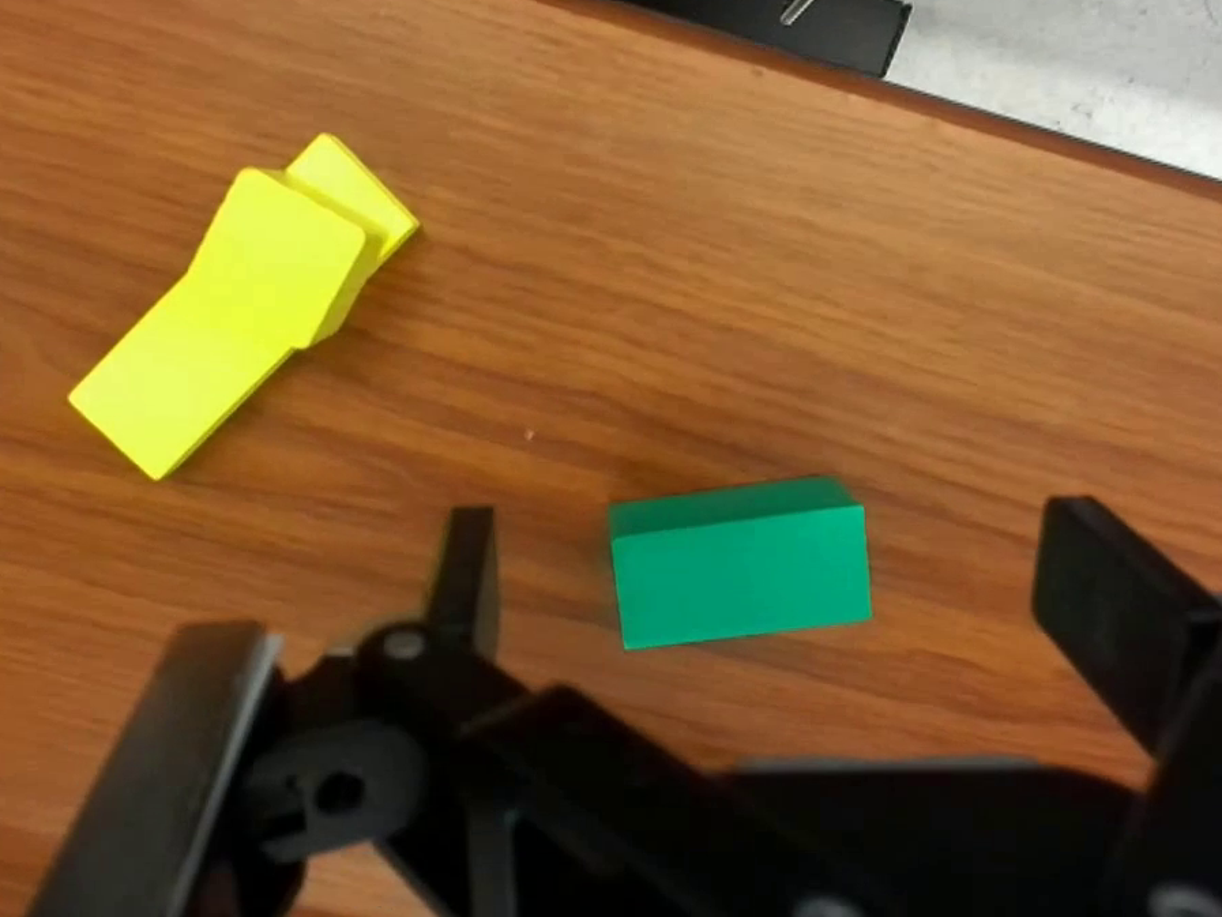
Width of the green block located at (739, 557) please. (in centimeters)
3.6 centimeters
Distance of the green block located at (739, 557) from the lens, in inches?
8.8 inches
